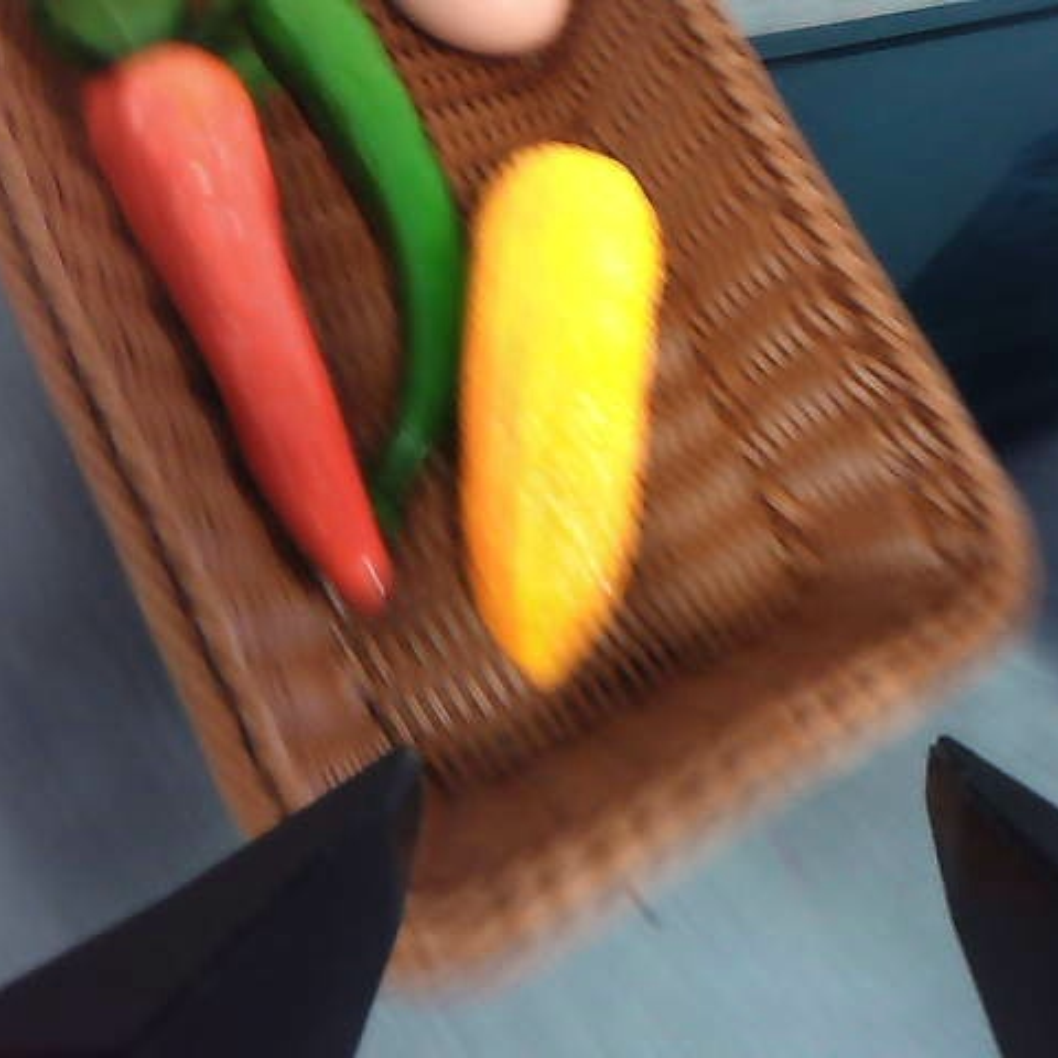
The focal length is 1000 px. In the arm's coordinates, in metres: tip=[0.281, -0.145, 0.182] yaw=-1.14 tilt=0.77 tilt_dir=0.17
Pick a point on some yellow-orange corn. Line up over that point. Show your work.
Yellow-orange corn: at (556, 406)
Where the gripper would land: (574, 839)
Gap right in the image ~ -0.007 m
Gap up in the image ~ 0.101 m
Image right, in the arm's axes = (cos(yaw), sin(yaw)) = (cos(-1.14), sin(-1.14)) = (0.418, -0.909)
Image up, in the arm's axes = (-sin(yaw), cos(yaw)) = (0.909, 0.418)
Move = gap right * image right + gap up * image up = -0.007 * (0.418, -0.909) + 0.101 * (0.909, 0.418) = (0.089, 0.049) m
Goal = tip + move = (0.281, -0.145) + (0.089, 0.049) = (0.370, -0.096) m
Distance to move = sqrt(0.089**2 + 0.049**2) = 0.102 m
Already lined up (within 0.02 m)? 0.102 >= 0.02, so no
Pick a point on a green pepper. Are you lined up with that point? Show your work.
Green pepper: at (378, 199)
Where the gripper would land: (574, 839)
Gap right in the image ~ -0.057 m
Gap up in the image ~ 0.168 m
Image right, in the arm's axes = (cos(yaw), sin(yaw)) = (cos(-1.14), sin(-1.14)) = (0.418, -0.909)
Image up, in the arm's axes = (-sin(yaw), cos(yaw)) = (0.909, 0.418)
Move = gap right * image right + gap up * image up = -0.057 * (0.418, -0.909) + 0.168 * (0.909, 0.418) = (0.129, 0.122) m
Goal = tip + move = (0.281, -0.145) + (0.129, 0.122) = (0.410, -0.023) m
Distance to move = sqrt(0.129**2 + 0.122**2) = 0.178 m
Lined up (within 0.02 m)? 0.178 >= 0.02, so no
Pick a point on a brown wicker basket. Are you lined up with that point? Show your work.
Brown wicker basket: at (838, 508)
Where the gripper would land: (574, 839)
Gap right in the image ~ 0.078 m
Gap up in the image ~ 0.095 m
Image right, in the arm's axes = (cos(yaw), sin(yaw)) = (cos(-1.14), sin(-1.14)) = (0.418, -0.909)
Image up, in the arm's axes = (-sin(yaw), cos(yaw)) = (0.909, 0.418)
Move = gap right * image right + gap up * image up = 0.078 * (0.418, -0.909) + 0.095 * (0.909, 0.418) = (0.119, -0.031) m
Goal = tip + move = (0.281, -0.145) + (0.119, -0.031) = (0.400, -0.176) m
Distance to move = sqrt(0.119**2 + (-0.031)**2) = 0.123 m
Lined up (within 0.02 m)? 0.123 >= 0.02, so no
